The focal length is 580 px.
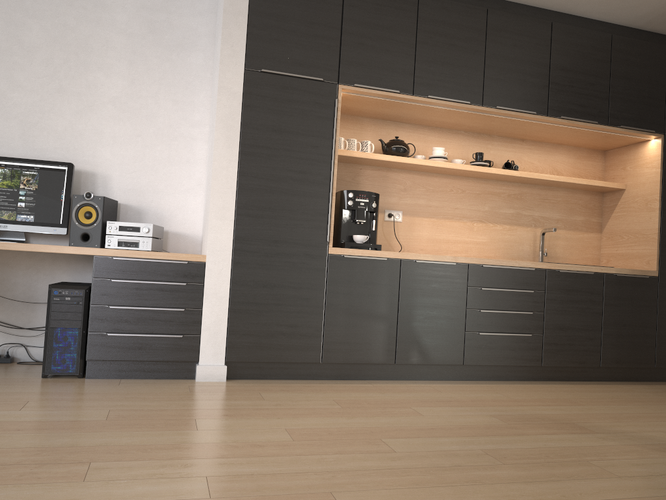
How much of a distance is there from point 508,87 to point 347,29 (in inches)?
47.9

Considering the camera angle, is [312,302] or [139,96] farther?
[139,96]

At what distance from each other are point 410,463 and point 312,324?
1.56m

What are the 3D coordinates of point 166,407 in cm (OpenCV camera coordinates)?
(-80, 75, 277)

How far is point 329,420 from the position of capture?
2.70m

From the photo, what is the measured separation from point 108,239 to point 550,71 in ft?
10.7

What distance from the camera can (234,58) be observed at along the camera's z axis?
351 centimetres

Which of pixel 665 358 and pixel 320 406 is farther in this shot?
pixel 665 358

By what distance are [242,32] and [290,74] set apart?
381 mm

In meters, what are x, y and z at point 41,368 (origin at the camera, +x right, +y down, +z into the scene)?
(-1.77, 0.72, 3.51)

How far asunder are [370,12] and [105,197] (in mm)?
2073

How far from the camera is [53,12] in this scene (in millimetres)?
3787

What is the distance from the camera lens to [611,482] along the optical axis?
2.08 m

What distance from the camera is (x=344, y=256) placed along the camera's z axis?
12.1 feet

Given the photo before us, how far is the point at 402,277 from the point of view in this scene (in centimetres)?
380

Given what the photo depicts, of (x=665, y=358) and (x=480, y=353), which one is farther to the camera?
(x=665, y=358)

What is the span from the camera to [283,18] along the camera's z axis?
3.61 m

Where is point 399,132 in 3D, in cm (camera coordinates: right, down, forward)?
(52, -91, 446)

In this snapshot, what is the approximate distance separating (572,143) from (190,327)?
343 cm

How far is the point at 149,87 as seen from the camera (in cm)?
395

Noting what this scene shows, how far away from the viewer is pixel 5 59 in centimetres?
370

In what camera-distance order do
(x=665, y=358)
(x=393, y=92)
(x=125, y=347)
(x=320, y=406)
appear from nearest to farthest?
(x=320, y=406)
(x=125, y=347)
(x=393, y=92)
(x=665, y=358)

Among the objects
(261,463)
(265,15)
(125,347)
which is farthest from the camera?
(265,15)
